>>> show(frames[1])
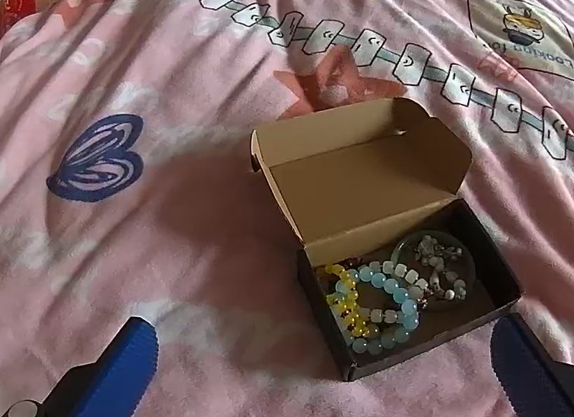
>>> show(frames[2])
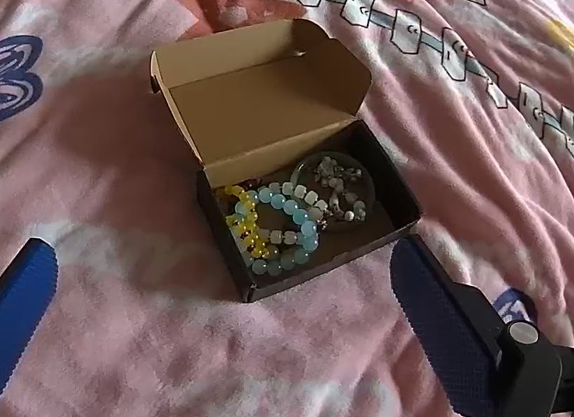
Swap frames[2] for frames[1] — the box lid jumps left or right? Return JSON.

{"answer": "right"}

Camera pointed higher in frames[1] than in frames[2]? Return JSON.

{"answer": "yes"}

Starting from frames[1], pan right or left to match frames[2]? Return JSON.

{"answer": "right"}

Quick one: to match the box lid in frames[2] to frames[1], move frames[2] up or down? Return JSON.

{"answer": "down"}

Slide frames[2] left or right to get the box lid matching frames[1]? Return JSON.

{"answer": "right"}

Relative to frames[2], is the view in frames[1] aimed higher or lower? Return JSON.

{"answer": "higher"}

